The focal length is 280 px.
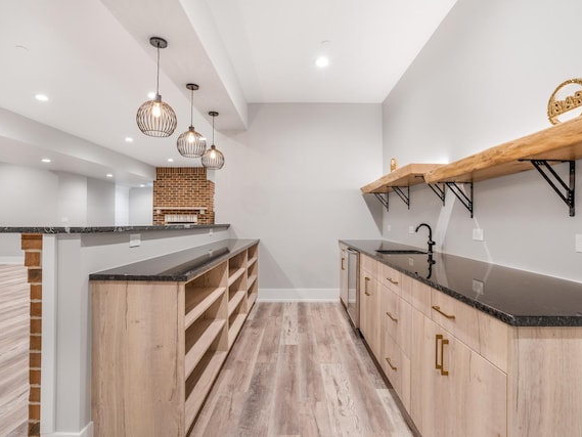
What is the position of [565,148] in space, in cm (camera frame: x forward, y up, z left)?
(109, 27, -108)

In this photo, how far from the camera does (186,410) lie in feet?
5.22

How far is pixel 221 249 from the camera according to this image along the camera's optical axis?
271 cm

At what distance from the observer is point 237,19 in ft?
8.25

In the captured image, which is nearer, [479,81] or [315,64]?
[479,81]

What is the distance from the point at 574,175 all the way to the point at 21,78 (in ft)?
17.5

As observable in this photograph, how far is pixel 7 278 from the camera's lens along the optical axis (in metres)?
5.47

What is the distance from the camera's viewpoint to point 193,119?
200 inches

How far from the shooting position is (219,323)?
2.26 meters

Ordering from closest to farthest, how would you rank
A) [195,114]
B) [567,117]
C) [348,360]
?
[567,117] < [348,360] < [195,114]

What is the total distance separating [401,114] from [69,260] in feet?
11.7

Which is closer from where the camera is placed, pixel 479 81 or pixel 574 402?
pixel 574 402

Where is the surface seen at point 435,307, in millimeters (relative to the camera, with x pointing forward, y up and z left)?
(1291, -414, -672)

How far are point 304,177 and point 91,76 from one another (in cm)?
299

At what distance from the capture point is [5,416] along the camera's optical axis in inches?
66.6

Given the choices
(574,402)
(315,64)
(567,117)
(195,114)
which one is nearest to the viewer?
(574,402)

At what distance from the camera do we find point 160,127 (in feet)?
7.36

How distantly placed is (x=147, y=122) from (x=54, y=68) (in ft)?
6.99

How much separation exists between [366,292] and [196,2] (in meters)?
2.70

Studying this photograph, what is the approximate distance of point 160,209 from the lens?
8.96m

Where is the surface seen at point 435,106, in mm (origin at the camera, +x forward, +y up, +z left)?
(2623, 1057, -1366)

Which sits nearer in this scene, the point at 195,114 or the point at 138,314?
the point at 138,314

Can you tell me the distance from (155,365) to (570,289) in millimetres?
1917
